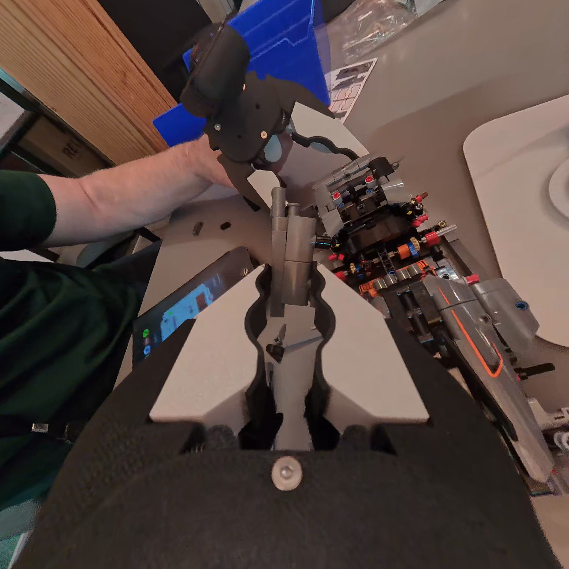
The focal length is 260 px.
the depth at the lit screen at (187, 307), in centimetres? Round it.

about 33 cm

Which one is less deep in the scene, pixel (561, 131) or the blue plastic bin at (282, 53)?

pixel (561, 131)

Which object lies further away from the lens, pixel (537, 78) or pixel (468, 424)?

pixel (537, 78)

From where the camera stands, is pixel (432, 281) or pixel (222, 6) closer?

pixel (432, 281)

